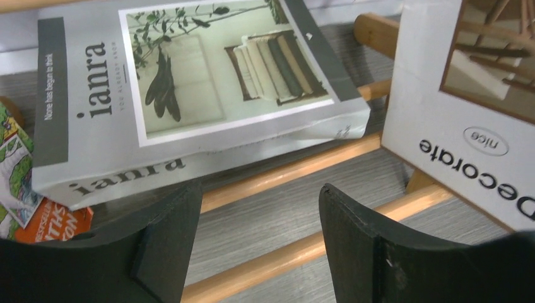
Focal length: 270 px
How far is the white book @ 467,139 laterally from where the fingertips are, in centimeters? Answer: 13.4 right
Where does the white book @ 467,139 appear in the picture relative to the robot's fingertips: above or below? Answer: above
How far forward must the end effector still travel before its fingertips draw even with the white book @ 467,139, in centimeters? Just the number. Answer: 3.6
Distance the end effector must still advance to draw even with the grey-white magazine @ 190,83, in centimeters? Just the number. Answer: 8.7
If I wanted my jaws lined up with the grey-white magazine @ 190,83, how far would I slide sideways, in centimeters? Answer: 5.1 left
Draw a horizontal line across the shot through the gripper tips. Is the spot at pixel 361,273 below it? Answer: yes
